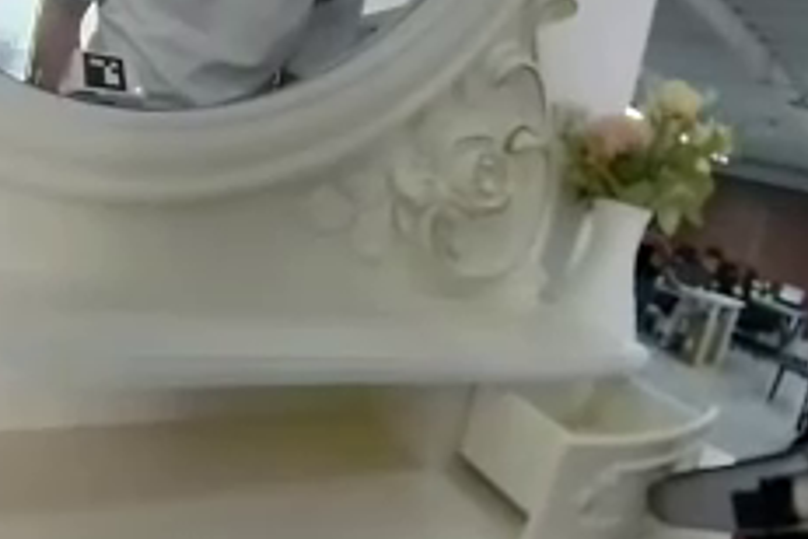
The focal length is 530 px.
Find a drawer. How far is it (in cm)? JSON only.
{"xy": [575, 456], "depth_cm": 26.1}
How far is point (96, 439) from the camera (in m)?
0.265
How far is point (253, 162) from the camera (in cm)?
28.2
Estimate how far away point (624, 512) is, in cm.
28.7
